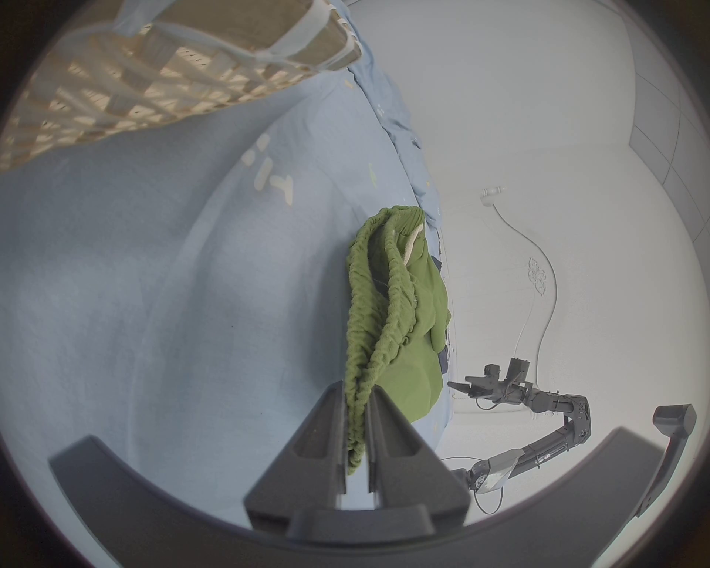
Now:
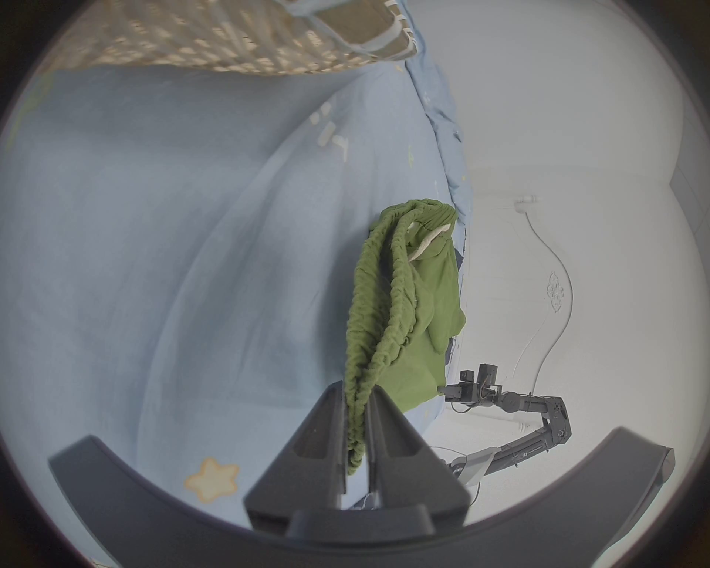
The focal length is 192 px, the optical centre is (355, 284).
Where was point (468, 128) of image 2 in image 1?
[424, 133]
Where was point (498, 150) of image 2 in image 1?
[457, 149]
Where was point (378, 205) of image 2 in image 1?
[342, 239]
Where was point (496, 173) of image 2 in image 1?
[458, 172]
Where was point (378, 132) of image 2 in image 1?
[331, 157]
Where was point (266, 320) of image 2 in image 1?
[232, 415]
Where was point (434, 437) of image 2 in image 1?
[447, 445]
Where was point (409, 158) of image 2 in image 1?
[370, 177]
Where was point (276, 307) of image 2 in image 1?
[240, 399]
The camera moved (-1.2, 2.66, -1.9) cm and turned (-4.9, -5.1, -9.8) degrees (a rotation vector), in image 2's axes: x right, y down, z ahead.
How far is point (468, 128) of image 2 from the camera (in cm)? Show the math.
Same point in image 1: (424, 133)
Lens distortion: too large to triangulate
Depth ≈ 112.1 cm
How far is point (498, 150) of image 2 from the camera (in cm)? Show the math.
Same point in image 1: (457, 149)
Lens distortion: too large to triangulate
Depth ≈ 117.9 cm
